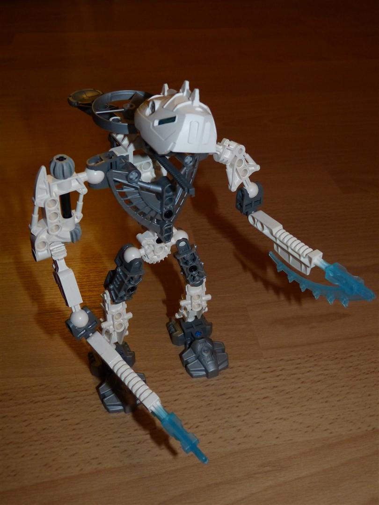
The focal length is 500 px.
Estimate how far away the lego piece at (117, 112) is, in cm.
31.6
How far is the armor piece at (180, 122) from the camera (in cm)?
26.0
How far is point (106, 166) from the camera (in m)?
0.29
